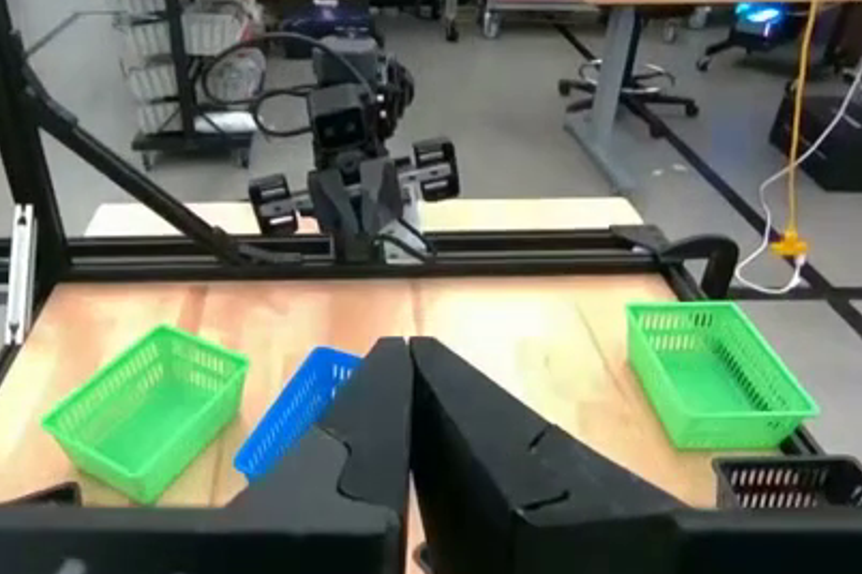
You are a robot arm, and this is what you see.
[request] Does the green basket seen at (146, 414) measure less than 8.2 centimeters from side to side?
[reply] No.
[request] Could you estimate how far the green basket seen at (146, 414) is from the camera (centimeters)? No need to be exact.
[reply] 64 centimeters.
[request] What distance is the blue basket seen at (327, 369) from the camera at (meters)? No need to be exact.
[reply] 0.63 meters.
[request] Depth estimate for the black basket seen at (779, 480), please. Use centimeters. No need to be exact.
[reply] 53 centimeters.
